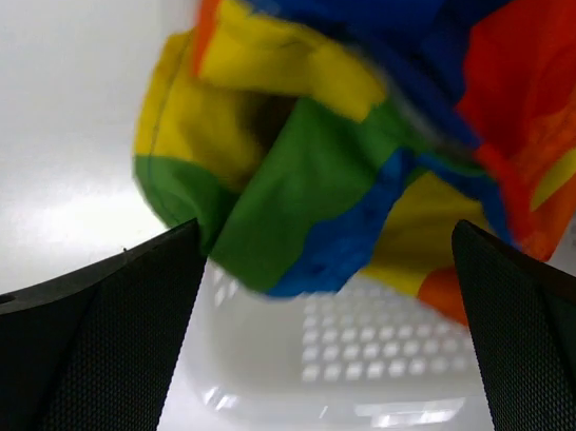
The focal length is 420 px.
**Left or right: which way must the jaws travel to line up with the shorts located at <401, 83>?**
Right

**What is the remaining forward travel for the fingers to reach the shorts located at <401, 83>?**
4.7 cm

